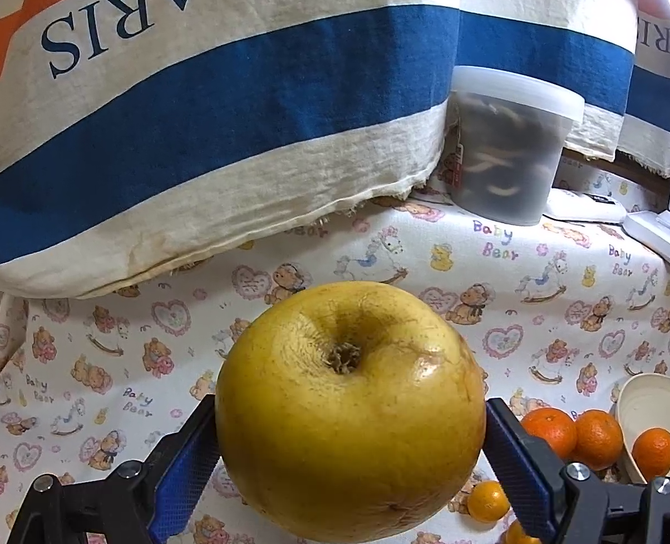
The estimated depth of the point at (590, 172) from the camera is 29.5 centimeters.
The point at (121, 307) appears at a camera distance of 24.1 centimeters.
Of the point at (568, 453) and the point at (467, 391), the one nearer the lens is the point at (467, 391).
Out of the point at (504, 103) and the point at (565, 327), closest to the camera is the point at (504, 103).
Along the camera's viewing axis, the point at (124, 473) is 6.2 centimeters out.
